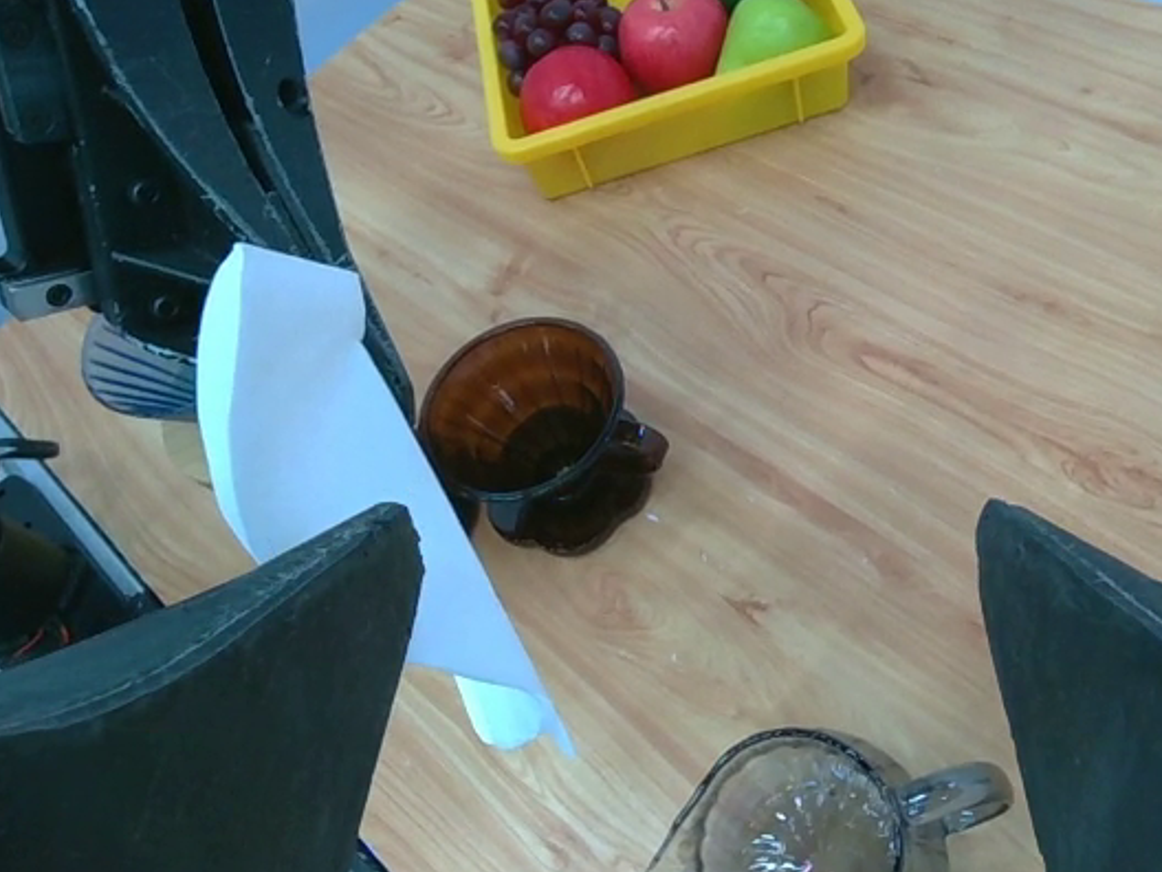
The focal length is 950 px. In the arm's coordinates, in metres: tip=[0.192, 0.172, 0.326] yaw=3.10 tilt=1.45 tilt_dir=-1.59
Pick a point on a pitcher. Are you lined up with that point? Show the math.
Pitcher: at (802, 857)
Spot straight below the gripper: (799, 799)
Offset right in the picture ~ 0.000 m
Offset up in the picture ~ -0.019 m
Picture right, in the arm's axes = (cos(yaw), sin(yaw)) = (cos(3.10), sin(3.10)) = (-0.999, 0.042)
Picture up, in the arm's axes = (-sin(yaw), cos(yaw)) = (-0.042, -0.999)
Move = offset right * picture right + offset up * picture up = 0.000 * (-0.999, 0.042) + (-0.019) * (-0.042, -0.999) = (0.001, 0.019) m
Goal = tip + move = (0.192, 0.172) + (0.001, 0.019) = (0.193, 0.191) m
Length of the move = sqrt(0.001**2 + 0.019**2) = 0.019 m
Lined up (within 0.02 m)? 0.019 < 0.02, so yes
